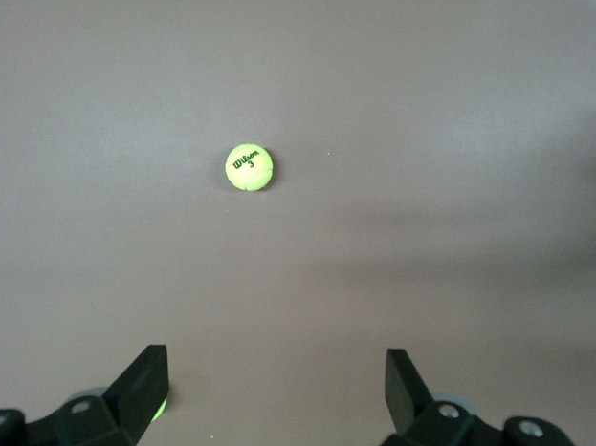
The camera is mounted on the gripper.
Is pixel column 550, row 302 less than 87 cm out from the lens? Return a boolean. True
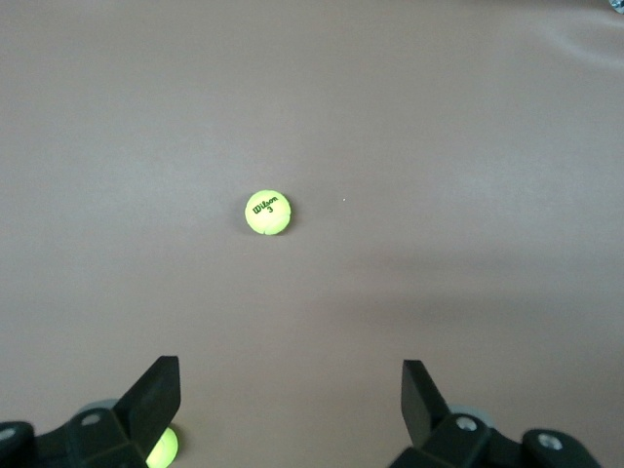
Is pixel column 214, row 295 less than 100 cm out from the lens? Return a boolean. True
